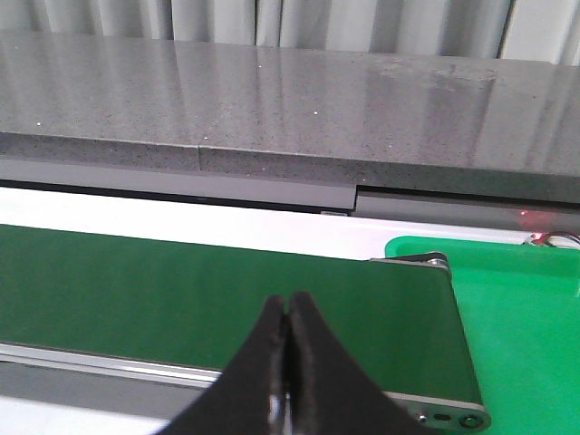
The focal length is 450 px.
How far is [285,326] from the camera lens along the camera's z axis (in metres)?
0.094

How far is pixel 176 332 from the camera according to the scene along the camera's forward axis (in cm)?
36.5

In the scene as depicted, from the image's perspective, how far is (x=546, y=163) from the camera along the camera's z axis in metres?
0.597

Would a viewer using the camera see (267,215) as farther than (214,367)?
Yes

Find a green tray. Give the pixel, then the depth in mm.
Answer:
(517, 317), 478 mm

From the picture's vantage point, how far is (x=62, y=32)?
3.902 ft

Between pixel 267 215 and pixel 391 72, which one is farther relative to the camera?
pixel 391 72

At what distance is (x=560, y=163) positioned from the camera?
1.965ft

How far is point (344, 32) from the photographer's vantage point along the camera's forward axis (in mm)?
1102

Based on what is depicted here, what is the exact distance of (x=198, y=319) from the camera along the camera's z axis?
0.377 m

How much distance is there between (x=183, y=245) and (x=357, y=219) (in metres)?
0.272

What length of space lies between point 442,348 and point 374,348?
0.054m

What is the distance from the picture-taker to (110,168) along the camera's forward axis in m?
0.643

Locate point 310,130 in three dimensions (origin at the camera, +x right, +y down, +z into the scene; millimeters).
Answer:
(35, -117, 675)

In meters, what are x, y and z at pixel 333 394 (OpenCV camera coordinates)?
(0.007, 0.029, 0.070)

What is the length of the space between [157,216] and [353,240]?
27.8cm

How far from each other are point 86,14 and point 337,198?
36.73 inches

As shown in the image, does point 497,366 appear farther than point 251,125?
No
